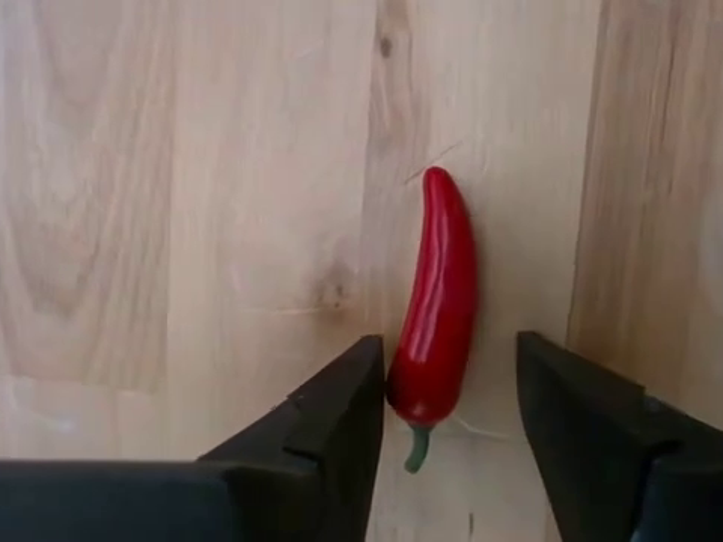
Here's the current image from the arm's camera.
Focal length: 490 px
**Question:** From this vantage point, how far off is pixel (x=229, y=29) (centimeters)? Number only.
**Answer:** 11.4

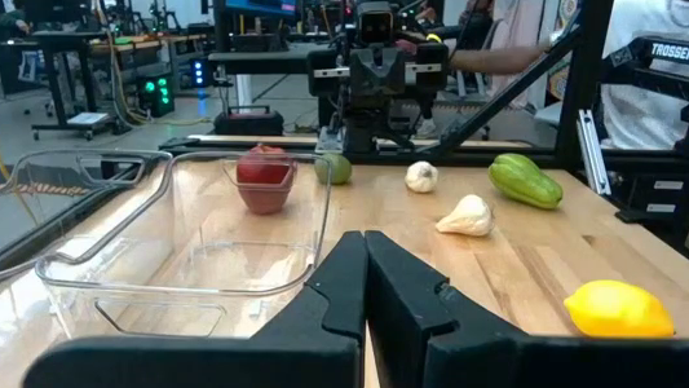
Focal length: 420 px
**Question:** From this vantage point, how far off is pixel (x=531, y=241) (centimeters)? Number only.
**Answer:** 50.7

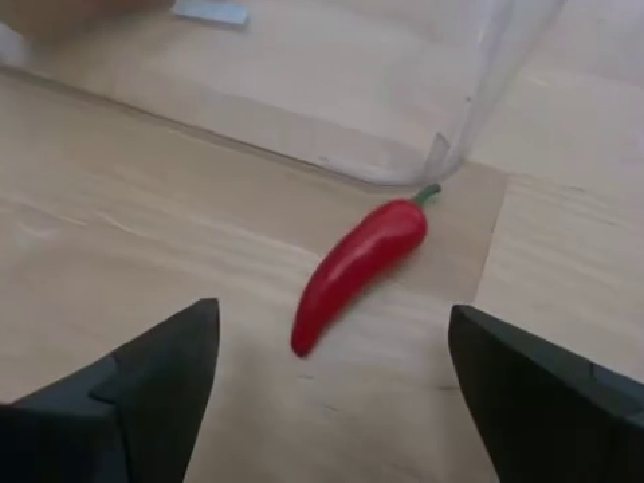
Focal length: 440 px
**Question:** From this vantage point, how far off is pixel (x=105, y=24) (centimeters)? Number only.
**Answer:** 18.5

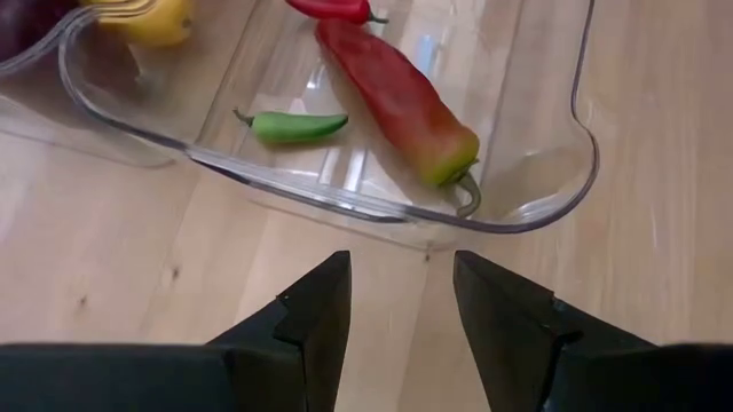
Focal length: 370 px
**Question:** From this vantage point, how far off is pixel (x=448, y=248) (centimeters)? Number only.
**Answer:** 20.6

